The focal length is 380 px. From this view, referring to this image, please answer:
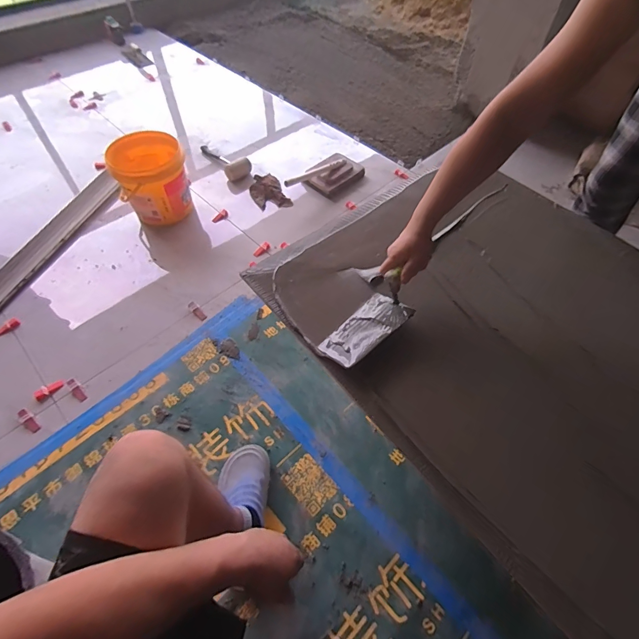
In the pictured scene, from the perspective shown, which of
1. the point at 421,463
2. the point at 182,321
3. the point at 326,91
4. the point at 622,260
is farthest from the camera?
the point at 326,91

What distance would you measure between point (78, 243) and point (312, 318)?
1.043 meters

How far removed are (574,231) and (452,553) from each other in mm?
770

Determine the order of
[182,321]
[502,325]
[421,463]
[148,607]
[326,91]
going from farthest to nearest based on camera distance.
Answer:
[326,91]
[182,321]
[502,325]
[421,463]
[148,607]

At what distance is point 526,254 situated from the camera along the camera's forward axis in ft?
2.805

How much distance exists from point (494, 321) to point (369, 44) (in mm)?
2339

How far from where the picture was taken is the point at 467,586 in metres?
0.795

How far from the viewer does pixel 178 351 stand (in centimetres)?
110.2

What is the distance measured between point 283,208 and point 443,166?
89.1 cm

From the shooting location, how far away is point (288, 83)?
80.40 inches

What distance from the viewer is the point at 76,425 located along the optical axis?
0.976 meters

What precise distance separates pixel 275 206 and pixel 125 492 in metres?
1.212

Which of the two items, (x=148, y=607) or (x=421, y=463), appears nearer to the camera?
(x=148, y=607)

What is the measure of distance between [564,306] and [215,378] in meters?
0.884

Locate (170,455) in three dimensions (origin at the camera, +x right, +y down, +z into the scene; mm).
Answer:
(-178, 161, 467)

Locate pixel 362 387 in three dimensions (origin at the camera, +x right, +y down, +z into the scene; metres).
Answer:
(0.074, 0.114, 0.655)

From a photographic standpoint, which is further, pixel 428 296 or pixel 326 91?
pixel 326 91

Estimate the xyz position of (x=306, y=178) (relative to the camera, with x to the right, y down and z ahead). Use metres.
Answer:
(-0.052, -0.557, 1.470)

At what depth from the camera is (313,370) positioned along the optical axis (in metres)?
1.056

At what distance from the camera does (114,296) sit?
4.008 feet

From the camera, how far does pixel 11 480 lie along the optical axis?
899 mm

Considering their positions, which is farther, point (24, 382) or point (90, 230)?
point (90, 230)

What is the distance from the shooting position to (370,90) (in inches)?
77.87
